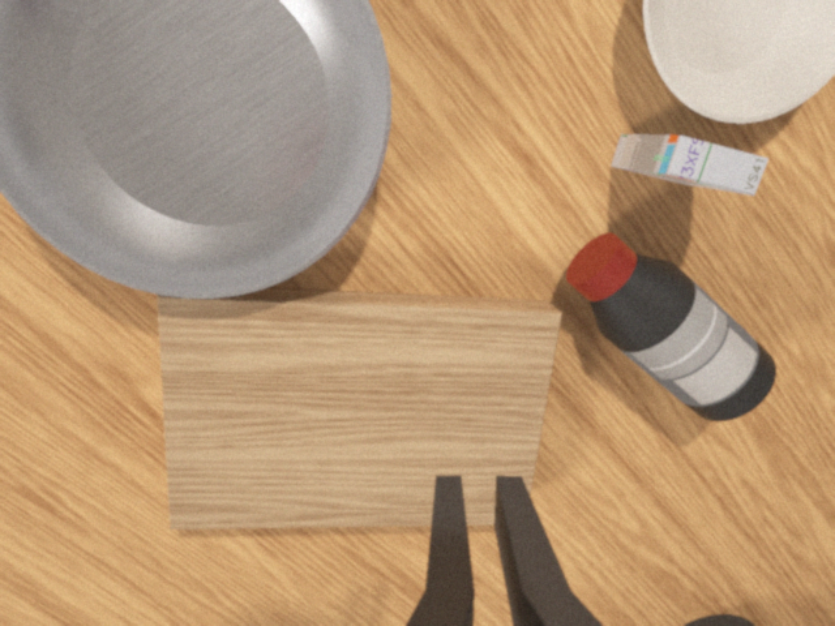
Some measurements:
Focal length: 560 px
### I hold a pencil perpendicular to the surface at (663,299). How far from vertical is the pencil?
30°.

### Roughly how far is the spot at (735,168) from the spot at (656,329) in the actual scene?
2.9 in.

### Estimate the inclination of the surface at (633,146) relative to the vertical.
0°.

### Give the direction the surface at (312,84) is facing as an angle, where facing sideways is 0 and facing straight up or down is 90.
90°.

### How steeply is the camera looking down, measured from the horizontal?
70°.

